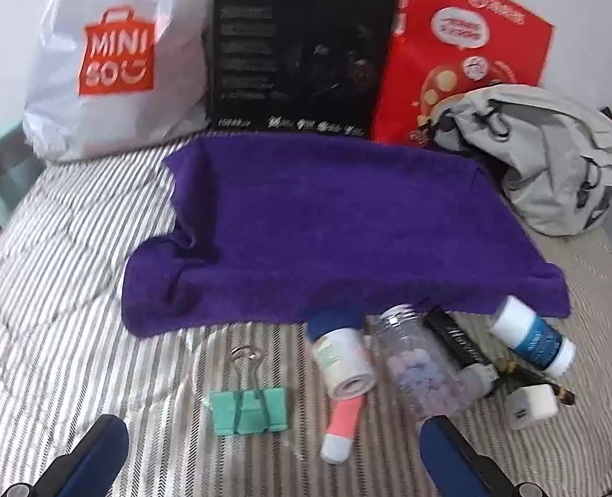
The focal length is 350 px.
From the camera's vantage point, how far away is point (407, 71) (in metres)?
0.39

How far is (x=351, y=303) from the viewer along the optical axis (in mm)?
230

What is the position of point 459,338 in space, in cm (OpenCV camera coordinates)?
(11.0, 5.9, 22.4)

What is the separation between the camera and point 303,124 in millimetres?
444

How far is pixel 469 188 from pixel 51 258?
0.45m

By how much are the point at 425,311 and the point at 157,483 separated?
0.701 feet

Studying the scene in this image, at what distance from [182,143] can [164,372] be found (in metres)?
0.32

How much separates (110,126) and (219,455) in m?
0.37

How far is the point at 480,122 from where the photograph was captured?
36.2 centimetres

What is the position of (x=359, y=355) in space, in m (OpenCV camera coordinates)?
(0.029, 0.055, 0.175)

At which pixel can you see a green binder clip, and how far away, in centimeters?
[248, 410], 16.6 centimeters

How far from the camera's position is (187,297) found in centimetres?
20.7

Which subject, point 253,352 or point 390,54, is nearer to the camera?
point 253,352

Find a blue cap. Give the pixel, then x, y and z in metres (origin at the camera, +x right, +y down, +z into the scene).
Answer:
[334, 322], at (0.016, 0.041, 0.191)

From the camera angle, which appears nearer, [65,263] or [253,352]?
[253,352]

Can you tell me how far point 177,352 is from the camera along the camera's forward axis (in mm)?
199

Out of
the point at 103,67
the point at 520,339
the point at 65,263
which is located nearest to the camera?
the point at 520,339

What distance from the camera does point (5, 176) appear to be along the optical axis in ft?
1.15

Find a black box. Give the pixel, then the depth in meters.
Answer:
(298, 50), 0.377 meters

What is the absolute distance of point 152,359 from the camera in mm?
193

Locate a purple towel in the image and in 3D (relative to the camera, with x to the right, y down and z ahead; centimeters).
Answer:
[338, 231], at (2.8, -1.5, 30.2)

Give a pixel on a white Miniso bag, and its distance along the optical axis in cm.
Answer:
(111,55), 28.9 cm

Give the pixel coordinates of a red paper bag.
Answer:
(463,44)
